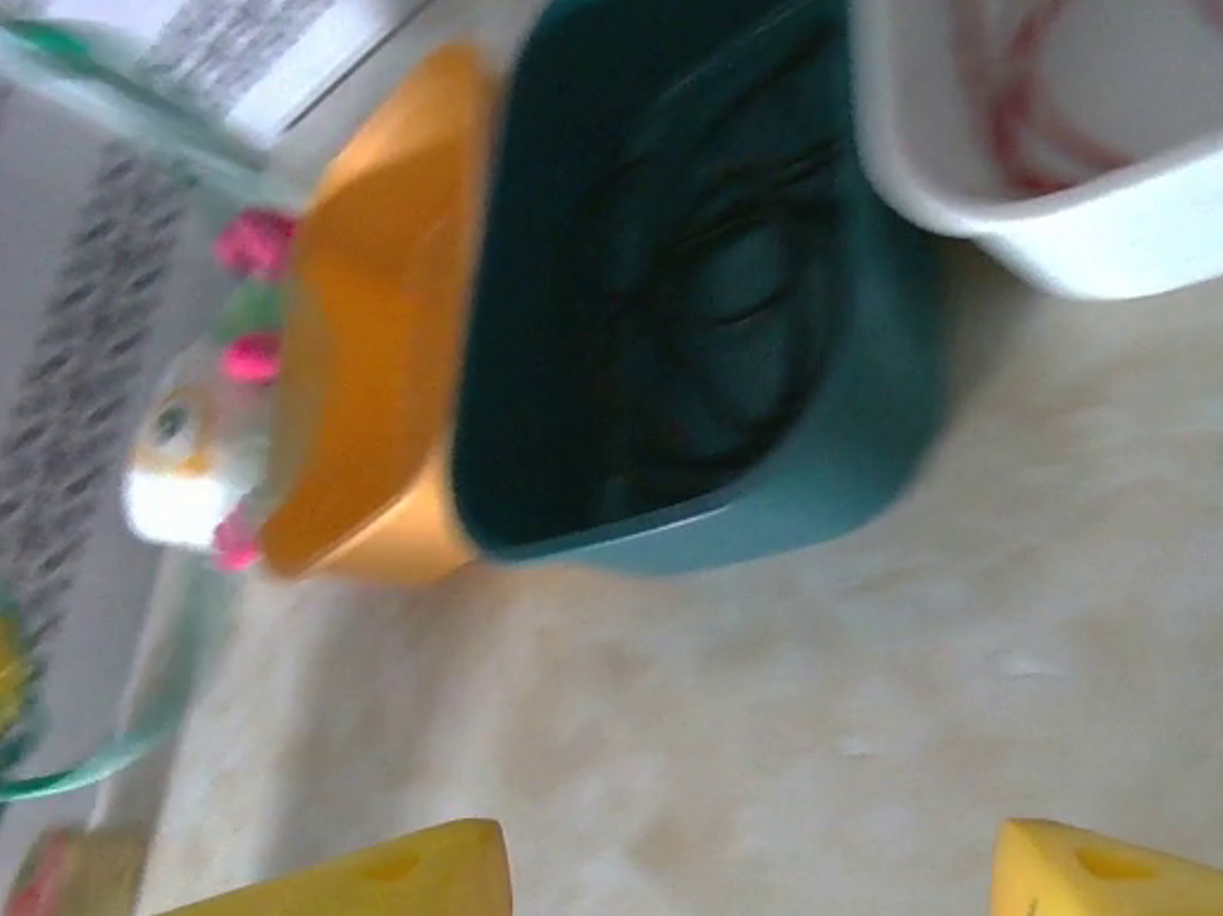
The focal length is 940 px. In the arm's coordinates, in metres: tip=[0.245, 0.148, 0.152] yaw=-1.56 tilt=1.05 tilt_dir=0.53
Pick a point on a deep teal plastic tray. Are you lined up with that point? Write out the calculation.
Deep teal plastic tray: at (666, 20)
Spot straight below the gripper: (1199, 884)
Gap right in the image ≈ -0.122 m
Gap up in the image ≈ 0.308 m
Image right, in the arm's axes = (cos(yaw), sin(yaw)) = (cos(-1.56), sin(-1.56)) = (0.011, -1.000)
Image up, in the arm's axes = (-sin(yaw), cos(yaw)) = (1.000, 0.011)
Move = gap right × image right + gap up × image up = -0.122 × (0.011, -1.000) + 0.308 × (1.000, 0.011) = (0.307, 0.125) m
Goal = tip + move = (0.245, 0.148) + (0.307, 0.125) = (0.552, 0.273) m
Distance to move = √(0.307² + 0.125²) = 0.331 m
Lined up (within 0.02 m)? 0.331 ≥ 0.02, so no
